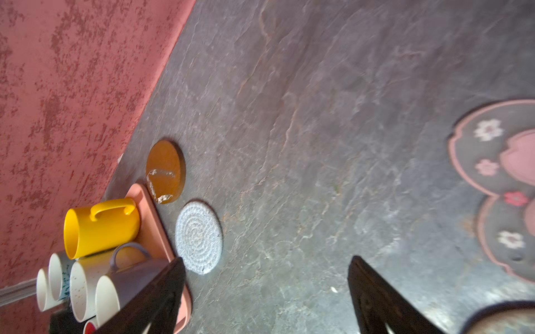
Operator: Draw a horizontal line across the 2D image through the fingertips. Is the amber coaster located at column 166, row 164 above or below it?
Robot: above
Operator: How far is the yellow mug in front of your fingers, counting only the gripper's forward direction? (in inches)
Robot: 7.5 in
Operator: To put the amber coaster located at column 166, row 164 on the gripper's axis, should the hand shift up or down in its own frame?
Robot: down
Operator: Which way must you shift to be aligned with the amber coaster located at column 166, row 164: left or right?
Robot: left
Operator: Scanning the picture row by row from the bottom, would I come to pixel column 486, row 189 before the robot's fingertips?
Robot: no
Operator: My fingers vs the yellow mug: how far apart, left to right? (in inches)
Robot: left: 11.1 in
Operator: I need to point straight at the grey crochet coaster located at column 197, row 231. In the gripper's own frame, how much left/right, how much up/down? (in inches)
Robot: left: 4.0 in, down: 5.4 in
